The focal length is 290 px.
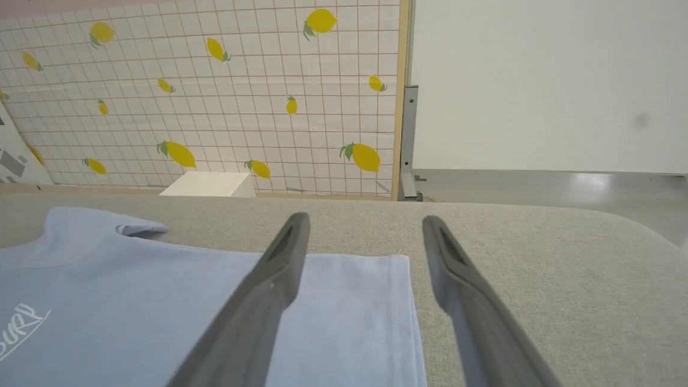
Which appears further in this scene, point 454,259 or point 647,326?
point 647,326

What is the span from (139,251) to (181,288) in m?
0.09

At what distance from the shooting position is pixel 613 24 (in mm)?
762

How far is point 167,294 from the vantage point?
0.26 metres

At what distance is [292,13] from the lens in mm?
712

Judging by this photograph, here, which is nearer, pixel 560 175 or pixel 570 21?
pixel 570 21

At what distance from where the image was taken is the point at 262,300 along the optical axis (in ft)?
0.24

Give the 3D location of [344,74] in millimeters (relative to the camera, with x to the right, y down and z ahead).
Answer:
(4, -310, 768)

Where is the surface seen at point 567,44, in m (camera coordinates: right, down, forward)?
(0.648, -0.432, 0.808)

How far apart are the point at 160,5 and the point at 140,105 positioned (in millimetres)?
298

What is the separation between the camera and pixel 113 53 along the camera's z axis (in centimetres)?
81.5

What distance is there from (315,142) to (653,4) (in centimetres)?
100.7

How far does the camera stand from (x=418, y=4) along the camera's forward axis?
2.665 ft

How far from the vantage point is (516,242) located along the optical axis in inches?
12.19

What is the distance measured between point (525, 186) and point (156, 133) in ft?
4.21

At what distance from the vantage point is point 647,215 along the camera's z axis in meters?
0.91

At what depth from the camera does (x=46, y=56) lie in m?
0.84

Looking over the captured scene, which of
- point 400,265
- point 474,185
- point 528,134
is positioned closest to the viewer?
point 400,265

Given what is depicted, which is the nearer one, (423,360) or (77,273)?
(423,360)

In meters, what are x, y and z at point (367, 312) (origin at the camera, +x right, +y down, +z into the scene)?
(0.020, 0.095, 0.234)

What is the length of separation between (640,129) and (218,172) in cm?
139.7

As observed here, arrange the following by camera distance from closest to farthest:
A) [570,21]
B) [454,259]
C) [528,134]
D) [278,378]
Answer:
[454,259]
[278,378]
[570,21]
[528,134]

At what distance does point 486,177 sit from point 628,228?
0.75 meters
